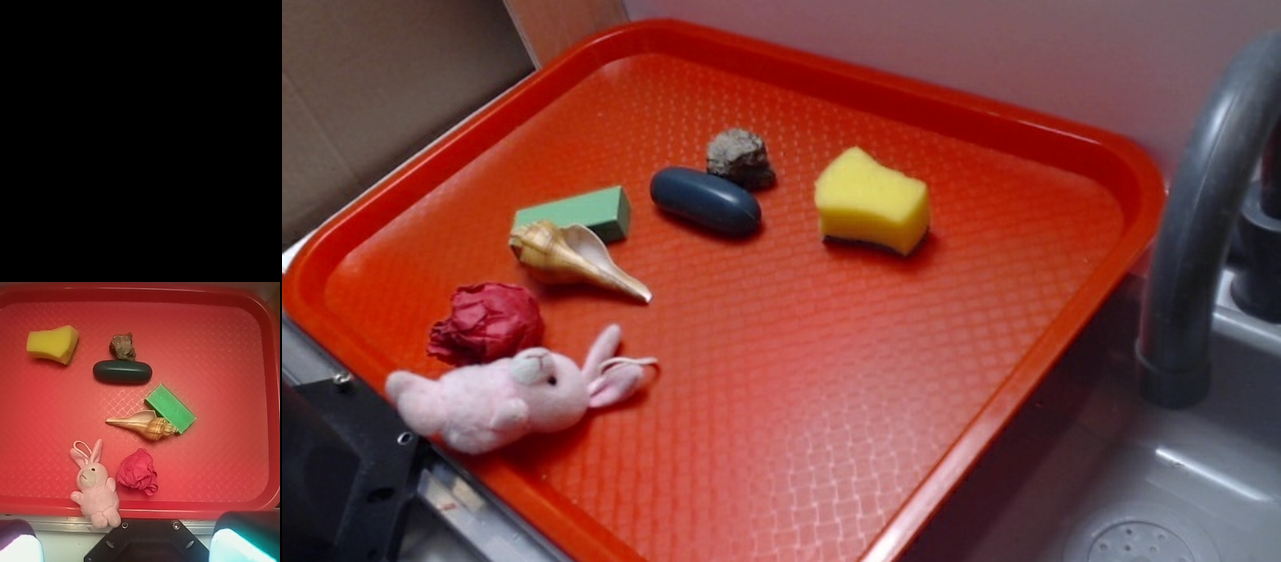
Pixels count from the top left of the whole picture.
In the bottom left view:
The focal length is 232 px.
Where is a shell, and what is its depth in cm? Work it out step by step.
Position in the image: (143, 426)
Opposite edges: (139, 434), (148, 410)
Size in pixels = √((148 - 139)² + (434 - 410)²) = 26 px
Physical size ≈ 3.2 cm
Depth = focal length × physical size / size in pixels = 232 × 3.2 / 26 = 28.6 cm
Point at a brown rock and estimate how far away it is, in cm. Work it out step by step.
Position in the image: (124, 345)
Opposite edges: (120, 334), (124, 359)
Size in pixels = √((124 - 120)² + (359 - 334)²) = 25 px
Physical size ≈ 3.0 cm
Depth = focal length × physical size / size in pixels = 232 × 3.0 / 25 = 27.8 cm
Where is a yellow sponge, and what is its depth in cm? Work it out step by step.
Position in the image: (52, 344)
Opposite edges: (28, 336), (75, 347)
Size in pixels = √((75 - 28)² + (347 - 336)²) = 48 px
Physical size ≈ 6.0 cm
Depth = focal length × physical size / size in pixels = 232 × 6.0 / 48 = 29.0 cm
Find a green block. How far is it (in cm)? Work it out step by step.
Position in the image: (170, 408)
Opposite edges: (152, 392), (189, 426)
Size in pixels = √((189 - 152)² + (426 - 392)²) = 50 px
Physical size ≈ 6.1 cm
Depth = focal length × physical size / size in pixels = 232 × 6.1 / 50 = 28.3 cm
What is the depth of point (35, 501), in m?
0.28
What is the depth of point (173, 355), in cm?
30.3
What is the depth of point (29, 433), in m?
0.29
